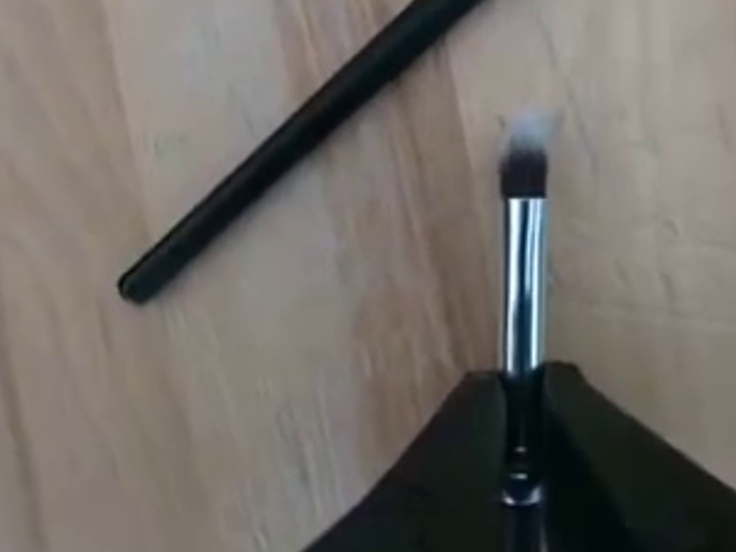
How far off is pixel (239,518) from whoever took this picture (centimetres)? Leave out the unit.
12
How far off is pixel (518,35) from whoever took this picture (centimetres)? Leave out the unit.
10
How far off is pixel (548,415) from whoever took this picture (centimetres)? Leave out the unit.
9
